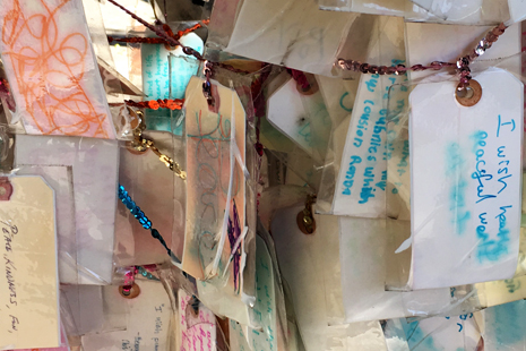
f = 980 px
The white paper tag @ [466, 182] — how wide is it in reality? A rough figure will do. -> 55 millimetres
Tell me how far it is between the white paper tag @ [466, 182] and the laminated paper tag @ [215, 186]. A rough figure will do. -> Straight line: 146 millimetres.
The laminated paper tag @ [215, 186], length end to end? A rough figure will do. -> I'd put the laminated paper tag @ [215, 186] at 116 millimetres.
